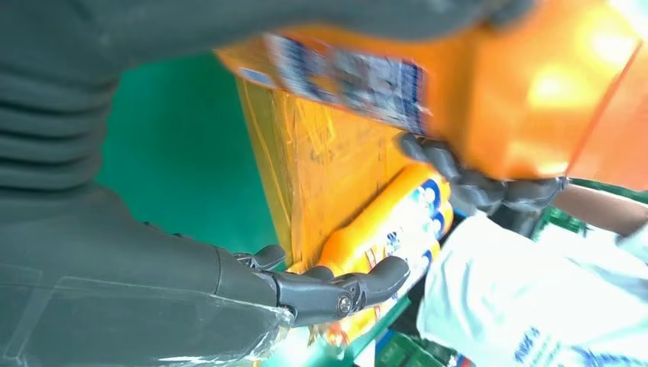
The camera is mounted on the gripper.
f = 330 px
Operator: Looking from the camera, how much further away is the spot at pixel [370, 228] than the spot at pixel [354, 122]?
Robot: 3.0 in.
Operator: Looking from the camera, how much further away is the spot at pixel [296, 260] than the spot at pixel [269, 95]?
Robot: 5.5 in.
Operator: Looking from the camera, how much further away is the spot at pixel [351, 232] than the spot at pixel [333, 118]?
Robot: 3.8 in.
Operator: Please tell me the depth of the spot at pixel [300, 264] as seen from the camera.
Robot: 17.9 in.
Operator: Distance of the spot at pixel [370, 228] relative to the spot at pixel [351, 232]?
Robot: 1.2 in.
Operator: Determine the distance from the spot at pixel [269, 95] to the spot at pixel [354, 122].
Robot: 5.2 in.
